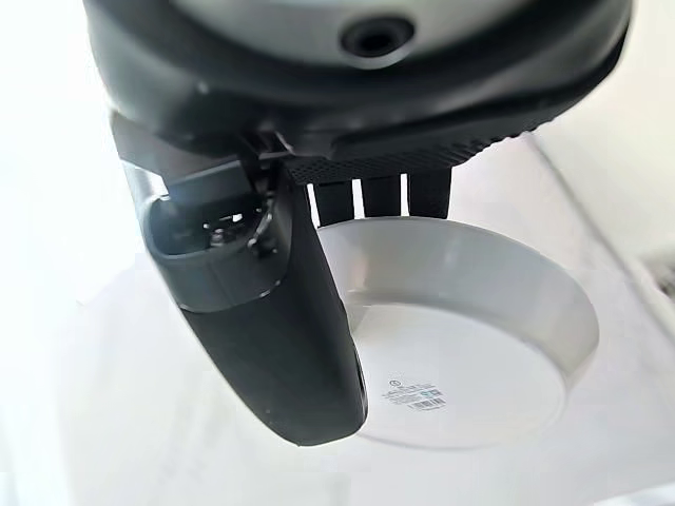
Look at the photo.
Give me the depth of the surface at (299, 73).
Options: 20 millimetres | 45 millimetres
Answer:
45 millimetres
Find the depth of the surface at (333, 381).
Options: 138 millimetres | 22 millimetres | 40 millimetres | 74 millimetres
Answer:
74 millimetres
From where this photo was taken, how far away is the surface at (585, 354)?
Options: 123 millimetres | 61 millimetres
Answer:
123 millimetres
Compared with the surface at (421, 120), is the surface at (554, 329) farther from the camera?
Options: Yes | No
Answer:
Yes
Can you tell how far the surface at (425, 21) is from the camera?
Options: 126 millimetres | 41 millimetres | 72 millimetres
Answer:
41 millimetres
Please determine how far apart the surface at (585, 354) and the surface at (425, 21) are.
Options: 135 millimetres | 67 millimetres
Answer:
135 millimetres
